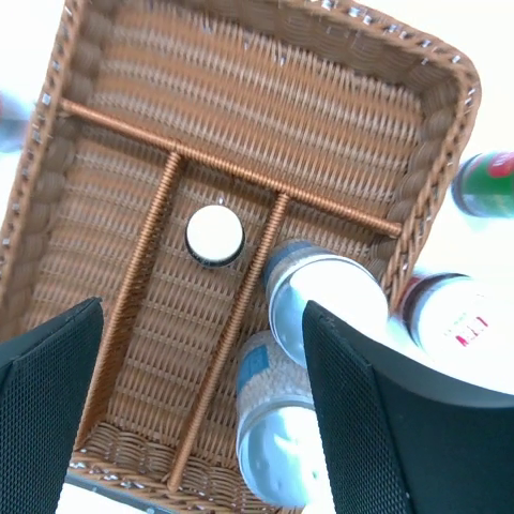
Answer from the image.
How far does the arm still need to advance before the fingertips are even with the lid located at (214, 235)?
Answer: Still 6.0 cm.
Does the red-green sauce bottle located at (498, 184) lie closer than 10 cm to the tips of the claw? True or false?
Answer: false
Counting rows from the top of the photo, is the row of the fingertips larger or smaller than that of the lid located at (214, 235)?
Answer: The row number is larger for the fingertips.
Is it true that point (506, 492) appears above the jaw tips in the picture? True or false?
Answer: False.
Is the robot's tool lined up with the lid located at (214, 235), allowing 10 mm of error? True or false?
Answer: false
